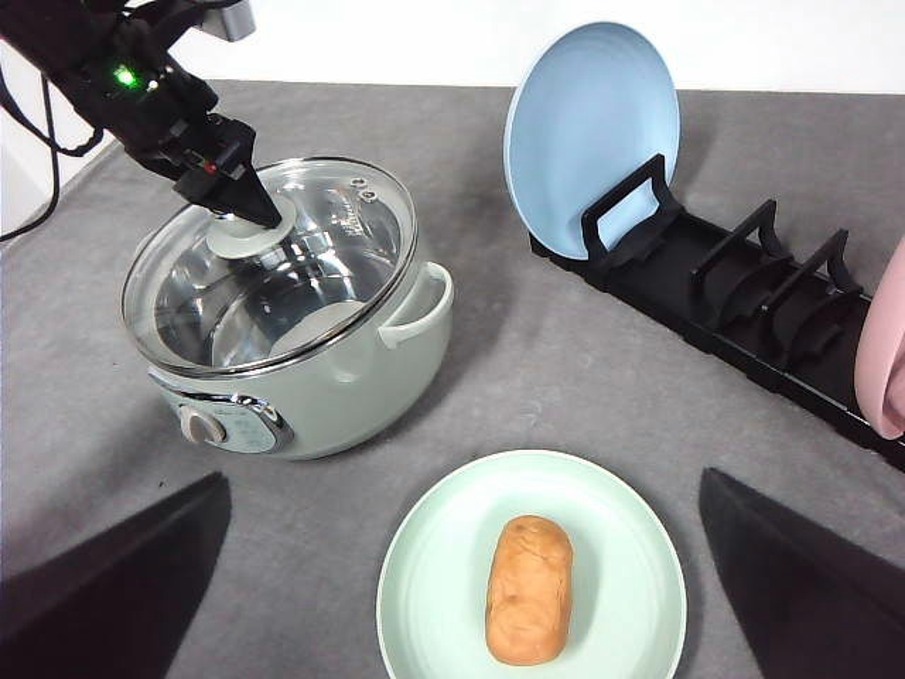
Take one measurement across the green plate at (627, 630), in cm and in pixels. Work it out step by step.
Actual size ≈ 19.7 cm
Edges: (383, 564), (679, 564)
Size in the image = 679 - 383 = 296 px
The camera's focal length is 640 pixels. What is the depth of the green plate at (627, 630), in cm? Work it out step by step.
Depth = focal length * actual size / size in the image = 640 * 19.7 / 296 = 42.6 cm
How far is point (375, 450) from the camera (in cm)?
53.5
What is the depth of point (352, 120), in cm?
87.2
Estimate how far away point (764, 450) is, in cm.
47.1
